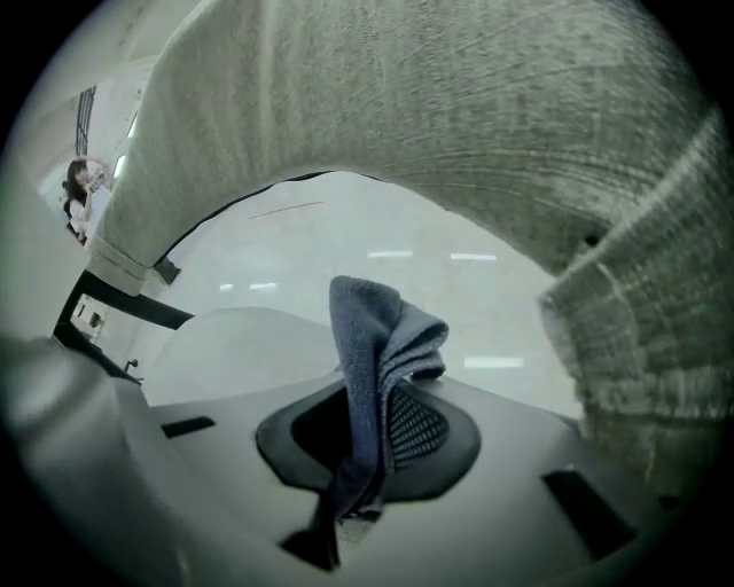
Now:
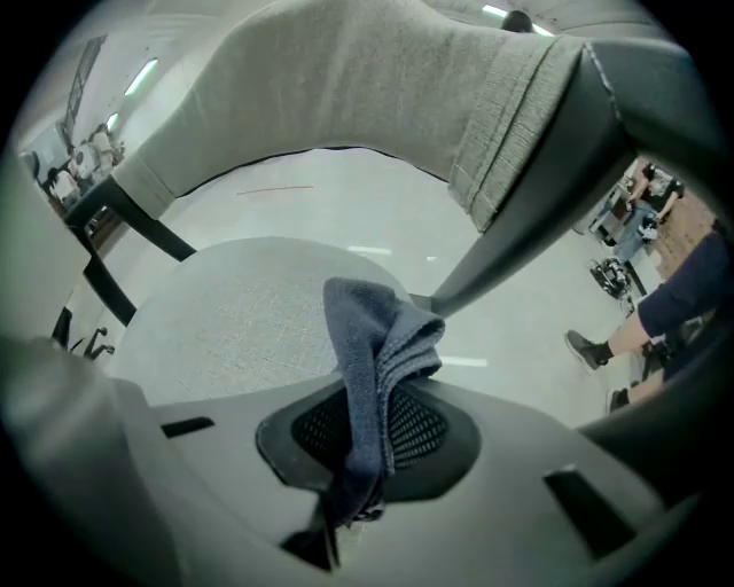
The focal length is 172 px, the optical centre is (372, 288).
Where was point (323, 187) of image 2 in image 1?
[332, 199]
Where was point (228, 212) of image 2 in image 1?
[241, 238]
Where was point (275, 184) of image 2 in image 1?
[284, 202]
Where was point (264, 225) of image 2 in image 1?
[276, 248]
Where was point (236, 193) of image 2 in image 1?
[247, 216]
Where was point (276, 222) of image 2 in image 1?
[288, 244]
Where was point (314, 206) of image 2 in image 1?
[324, 222]
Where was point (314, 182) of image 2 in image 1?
[322, 195]
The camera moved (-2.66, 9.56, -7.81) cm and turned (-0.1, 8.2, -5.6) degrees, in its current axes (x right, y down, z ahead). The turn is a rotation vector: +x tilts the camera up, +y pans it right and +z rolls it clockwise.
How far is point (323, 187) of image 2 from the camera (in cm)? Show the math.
In image 1: (332, 199)
Lens distortion: too large to triangulate
Depth ≈ 137.1 cm
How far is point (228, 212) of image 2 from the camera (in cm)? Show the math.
In image 1: (241, 238)
Lens distortion: too large to triangulate
Depth ≈ 119.2 cm
